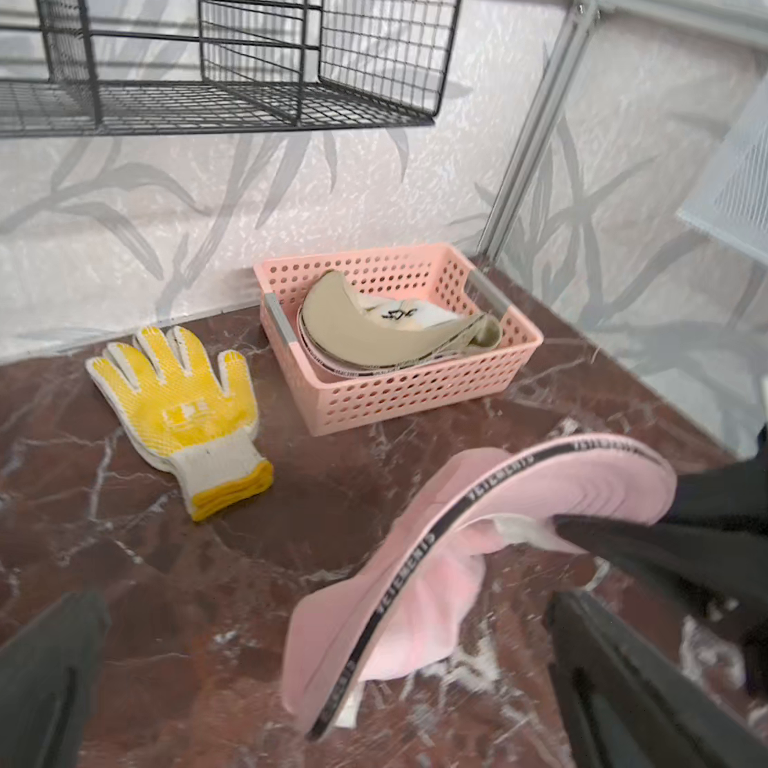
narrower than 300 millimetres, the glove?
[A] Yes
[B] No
[A]
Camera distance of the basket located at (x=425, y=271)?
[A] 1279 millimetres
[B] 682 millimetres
[B]
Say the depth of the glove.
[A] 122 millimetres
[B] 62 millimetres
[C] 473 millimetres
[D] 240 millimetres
[C]
